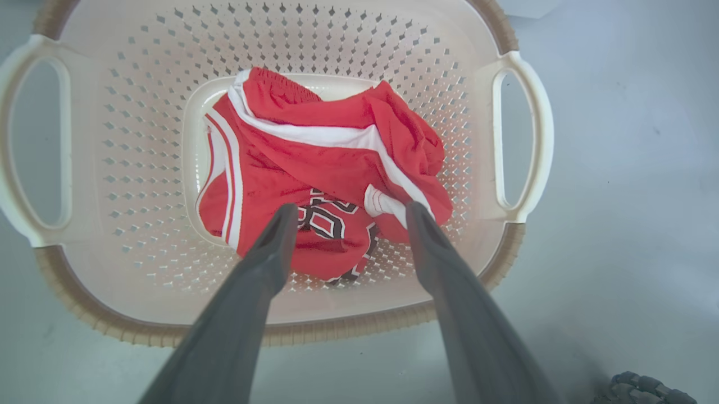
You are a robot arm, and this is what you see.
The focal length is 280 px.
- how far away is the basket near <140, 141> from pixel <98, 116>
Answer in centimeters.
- roughly 4.0 cm
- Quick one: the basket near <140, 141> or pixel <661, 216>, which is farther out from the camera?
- Pixel <661, 216> sits farther back.
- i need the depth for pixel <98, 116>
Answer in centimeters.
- The camera is 18.2 cm from pixel <98, 116>.
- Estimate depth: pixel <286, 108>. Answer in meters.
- 0.219 m from the camera.
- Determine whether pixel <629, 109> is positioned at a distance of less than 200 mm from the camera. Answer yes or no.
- no
